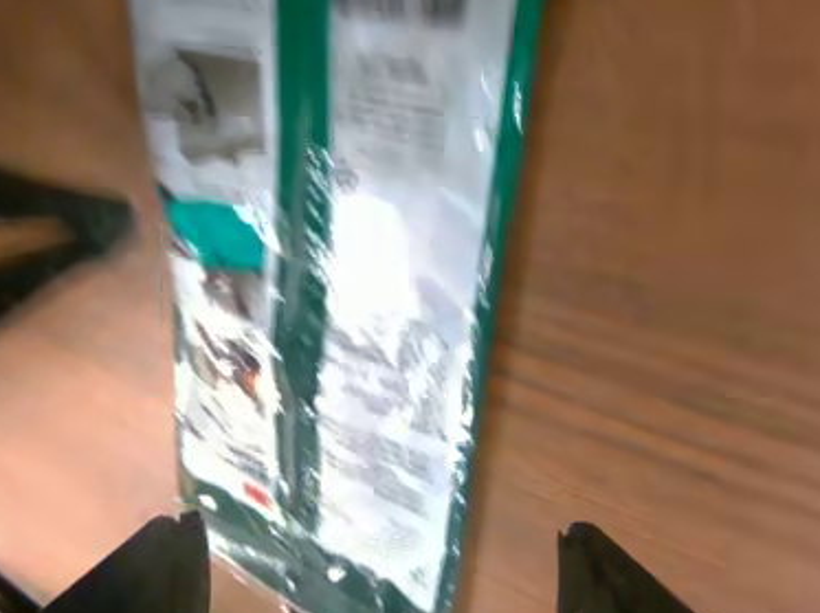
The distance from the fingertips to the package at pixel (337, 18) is 146 millimeters.
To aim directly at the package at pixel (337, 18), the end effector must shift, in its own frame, up.
